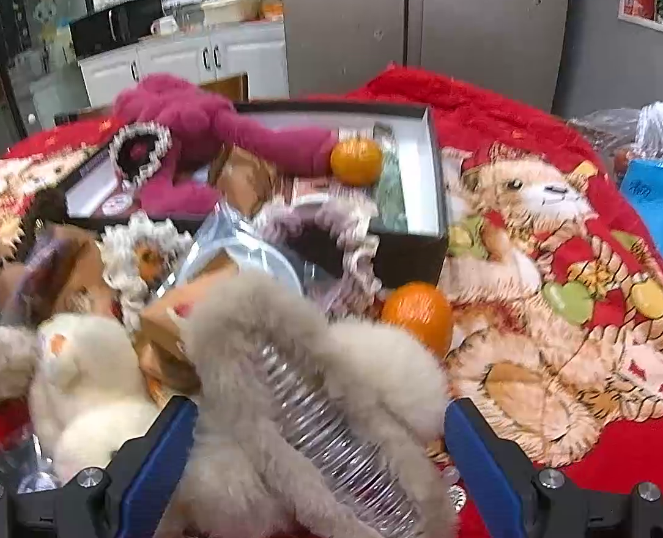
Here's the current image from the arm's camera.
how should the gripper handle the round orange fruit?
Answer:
grip gently, don't squeeze or bruise it
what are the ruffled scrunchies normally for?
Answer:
tying up hair
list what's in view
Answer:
A furry grey item, plush toys, scrunchies, orange fruits, an open box and a red patterned cloth, with cabinets behind.
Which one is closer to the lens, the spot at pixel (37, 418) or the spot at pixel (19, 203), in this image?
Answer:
The spot at pixel (37, 418)
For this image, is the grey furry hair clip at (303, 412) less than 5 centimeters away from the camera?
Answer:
No
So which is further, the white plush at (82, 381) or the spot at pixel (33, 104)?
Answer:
The spot at pixel (33, 104)
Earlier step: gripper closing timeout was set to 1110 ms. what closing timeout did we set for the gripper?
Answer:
1110 ms
